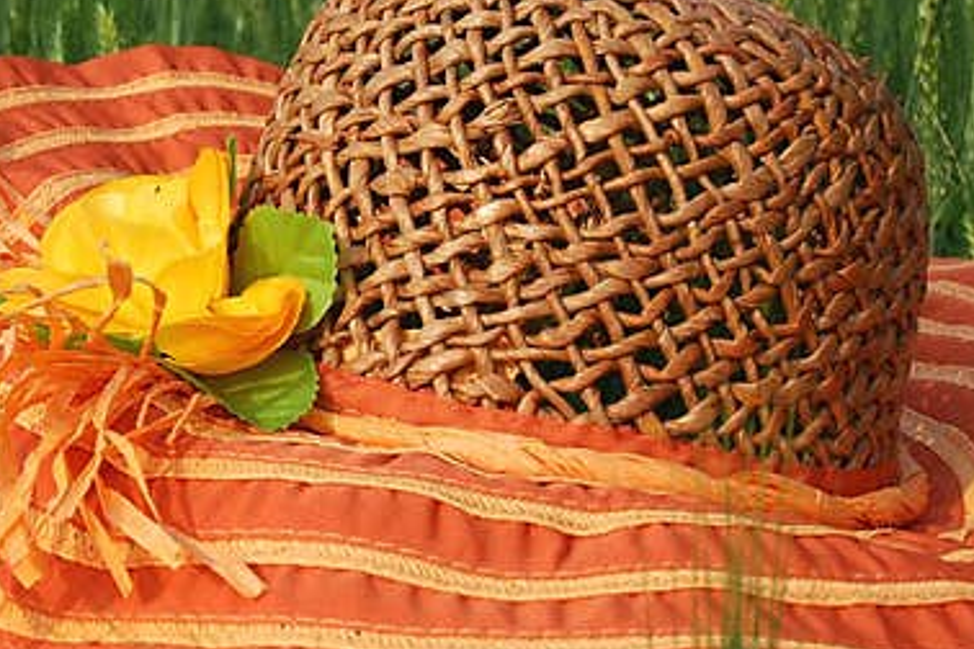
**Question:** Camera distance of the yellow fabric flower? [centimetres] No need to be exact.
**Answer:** 90 cm.

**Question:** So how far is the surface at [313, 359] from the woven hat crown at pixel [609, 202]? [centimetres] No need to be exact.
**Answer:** 10 cm.

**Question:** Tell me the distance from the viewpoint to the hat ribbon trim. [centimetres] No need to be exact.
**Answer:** 87 cm.

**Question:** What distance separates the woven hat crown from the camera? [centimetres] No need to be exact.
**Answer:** 87 cm.

